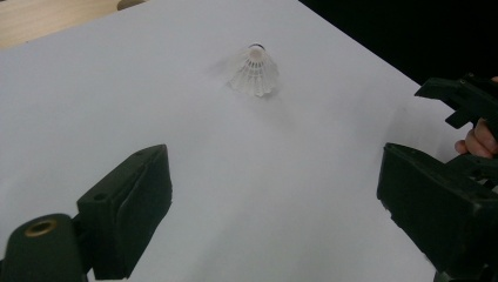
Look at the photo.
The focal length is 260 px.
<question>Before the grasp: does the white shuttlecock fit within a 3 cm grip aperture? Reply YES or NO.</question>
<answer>NO.</answer>
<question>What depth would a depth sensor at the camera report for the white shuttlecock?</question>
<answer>Roughly 35.0 cm.</answer>
